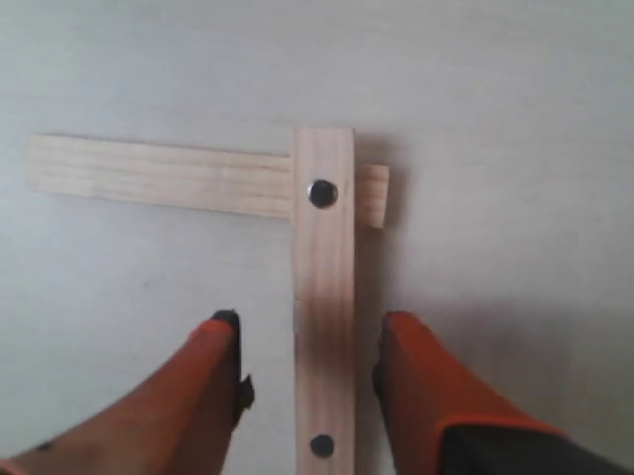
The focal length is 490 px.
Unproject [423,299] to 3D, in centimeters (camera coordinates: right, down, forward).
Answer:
(3.1, 2.4, 14.1)

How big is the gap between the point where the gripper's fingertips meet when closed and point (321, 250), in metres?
0.025

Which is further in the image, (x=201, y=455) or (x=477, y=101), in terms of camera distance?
(x=477, y=101)

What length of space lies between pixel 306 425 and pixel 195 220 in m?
0.066

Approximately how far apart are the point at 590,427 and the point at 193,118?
14.4 centimetres

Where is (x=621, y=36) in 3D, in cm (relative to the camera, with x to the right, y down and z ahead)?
(7.9, -4.7, 12.8)

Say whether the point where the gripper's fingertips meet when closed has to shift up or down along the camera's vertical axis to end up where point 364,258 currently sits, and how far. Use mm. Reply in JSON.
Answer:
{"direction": "up", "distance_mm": 20}

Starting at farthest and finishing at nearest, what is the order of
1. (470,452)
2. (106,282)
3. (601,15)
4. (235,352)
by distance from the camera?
(106,282) → (601,15) → (235,352) → (470,452)

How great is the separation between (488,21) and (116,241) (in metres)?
0.124

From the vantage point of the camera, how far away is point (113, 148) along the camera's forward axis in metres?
0.137

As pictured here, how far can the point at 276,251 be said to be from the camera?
14.4 centimetres

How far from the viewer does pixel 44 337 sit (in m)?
0.156

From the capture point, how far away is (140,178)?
0.452ft

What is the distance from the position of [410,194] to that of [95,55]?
100mm

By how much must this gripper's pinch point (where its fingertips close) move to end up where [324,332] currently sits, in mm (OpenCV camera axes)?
(3, -1, 10)

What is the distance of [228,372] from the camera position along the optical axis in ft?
0.328

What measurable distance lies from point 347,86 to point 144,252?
0.257 ft

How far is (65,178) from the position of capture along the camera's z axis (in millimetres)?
140

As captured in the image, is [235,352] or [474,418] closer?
[474,418]

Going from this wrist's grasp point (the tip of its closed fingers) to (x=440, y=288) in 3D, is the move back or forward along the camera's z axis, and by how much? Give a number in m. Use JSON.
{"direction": "forward", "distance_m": 0.020}

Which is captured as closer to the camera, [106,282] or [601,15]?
[601,15]

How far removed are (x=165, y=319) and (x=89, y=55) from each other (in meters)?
0.082

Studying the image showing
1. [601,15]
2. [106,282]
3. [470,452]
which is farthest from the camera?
[106,282]

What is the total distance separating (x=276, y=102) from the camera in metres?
0.140

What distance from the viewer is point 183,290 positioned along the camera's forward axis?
0.149 m

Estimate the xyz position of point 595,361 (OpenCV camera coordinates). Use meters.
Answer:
(0.078, 0.040, 0.137)

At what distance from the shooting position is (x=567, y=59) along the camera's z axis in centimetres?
13.0
